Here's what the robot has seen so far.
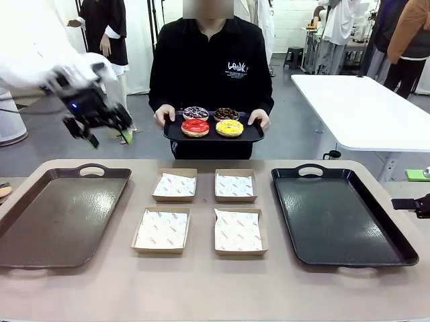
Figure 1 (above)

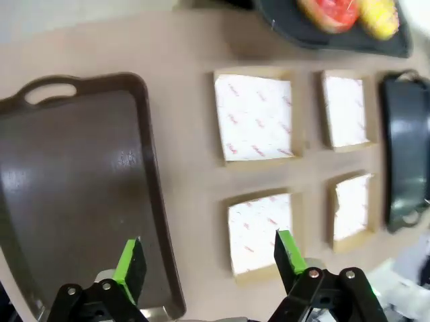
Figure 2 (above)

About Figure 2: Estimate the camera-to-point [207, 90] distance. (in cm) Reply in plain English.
The camera is 34.7 cm from point [207, 90].
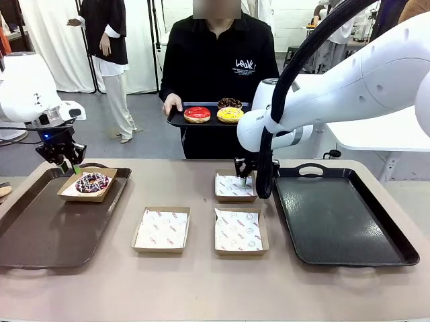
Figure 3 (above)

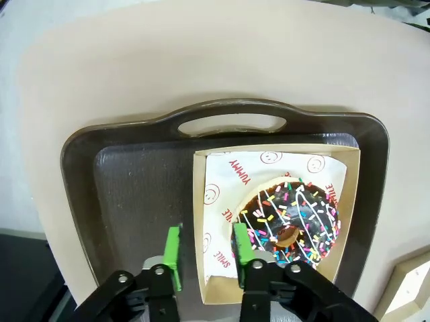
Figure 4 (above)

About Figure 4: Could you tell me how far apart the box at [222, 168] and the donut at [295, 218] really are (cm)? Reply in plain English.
It's about 6.8 cm.
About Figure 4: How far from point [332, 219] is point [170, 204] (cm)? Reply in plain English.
That's roughly 14.0 cm.
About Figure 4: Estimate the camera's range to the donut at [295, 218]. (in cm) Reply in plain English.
The donut at [295, 218] sits about 17.4 cm away.
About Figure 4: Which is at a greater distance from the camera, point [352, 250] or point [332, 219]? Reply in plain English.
I think point [352, 250].
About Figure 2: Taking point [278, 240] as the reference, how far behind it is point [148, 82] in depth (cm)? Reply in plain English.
Around 19.4 cm deeper.
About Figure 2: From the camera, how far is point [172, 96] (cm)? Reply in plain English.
That's 33.5 cm.
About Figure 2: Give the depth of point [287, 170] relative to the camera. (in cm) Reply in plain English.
That's 39.2 cm.
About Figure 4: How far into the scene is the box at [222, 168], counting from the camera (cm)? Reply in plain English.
18.8 cm from the camera.
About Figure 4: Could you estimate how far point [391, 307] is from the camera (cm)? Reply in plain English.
Depth: 29.1 cm.
